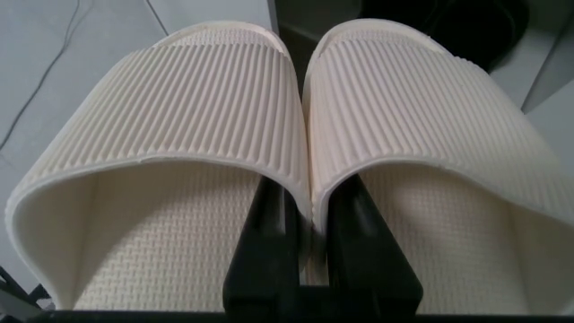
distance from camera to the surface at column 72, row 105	84.5 cm
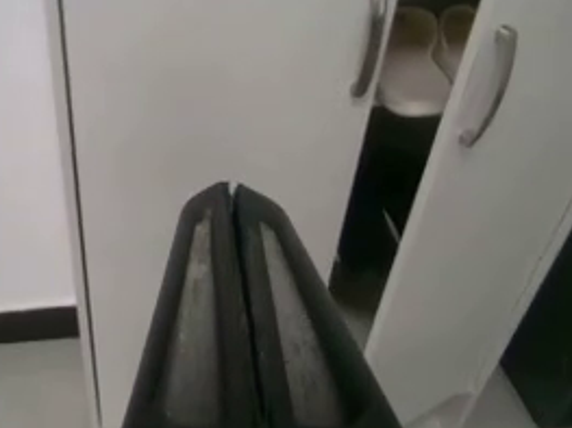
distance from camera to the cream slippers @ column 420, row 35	69.2 cm
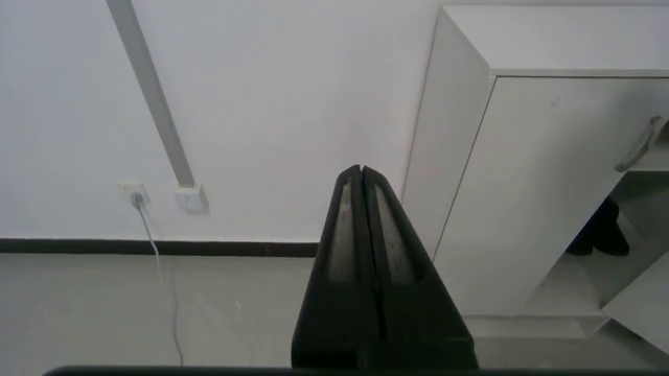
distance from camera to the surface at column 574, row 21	48.0 cm
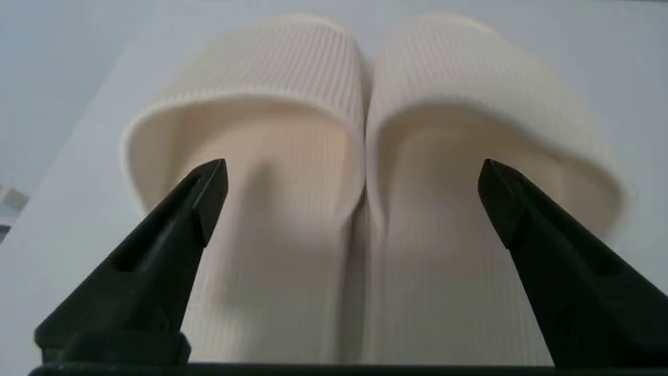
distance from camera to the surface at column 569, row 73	18.8 cm
